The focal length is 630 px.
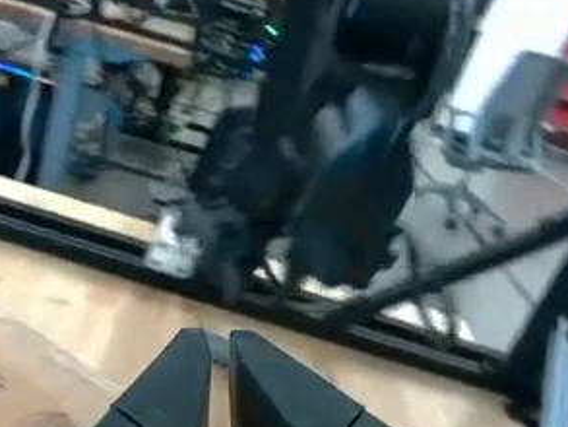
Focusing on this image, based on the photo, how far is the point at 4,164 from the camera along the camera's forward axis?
2535 mm

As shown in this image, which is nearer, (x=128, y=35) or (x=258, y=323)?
(x=258, y=323)

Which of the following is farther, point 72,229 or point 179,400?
point 72,229

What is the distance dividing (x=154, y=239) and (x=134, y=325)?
0.17 m

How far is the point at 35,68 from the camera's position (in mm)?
2440

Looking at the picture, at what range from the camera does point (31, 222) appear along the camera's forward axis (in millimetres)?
741

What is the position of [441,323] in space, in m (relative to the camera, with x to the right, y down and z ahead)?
(0.198, 0.143, 0.862)

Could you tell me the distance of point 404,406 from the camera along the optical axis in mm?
691

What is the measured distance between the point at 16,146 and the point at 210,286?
2107 mm

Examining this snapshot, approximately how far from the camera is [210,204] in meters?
0.71

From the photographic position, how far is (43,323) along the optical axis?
22.76 inches

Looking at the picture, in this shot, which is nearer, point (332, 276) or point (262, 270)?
point (332, 276)

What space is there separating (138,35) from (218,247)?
5.979ft

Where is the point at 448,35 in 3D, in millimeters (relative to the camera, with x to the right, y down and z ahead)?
(105, -117, 451)

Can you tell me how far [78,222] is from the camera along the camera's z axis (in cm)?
77.0

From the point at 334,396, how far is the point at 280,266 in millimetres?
705

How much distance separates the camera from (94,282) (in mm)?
684

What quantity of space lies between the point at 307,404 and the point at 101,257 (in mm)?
676

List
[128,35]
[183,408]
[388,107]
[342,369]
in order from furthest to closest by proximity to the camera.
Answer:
1. [128,35]
2. [342,369]
3. [388,107]
4. [183,408]

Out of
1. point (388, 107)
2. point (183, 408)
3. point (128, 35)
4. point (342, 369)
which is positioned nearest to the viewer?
point (183, 408)

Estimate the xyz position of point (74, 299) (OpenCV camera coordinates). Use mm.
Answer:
(-222, 92, 638)

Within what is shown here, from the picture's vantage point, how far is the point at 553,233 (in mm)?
734

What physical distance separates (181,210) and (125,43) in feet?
5.45
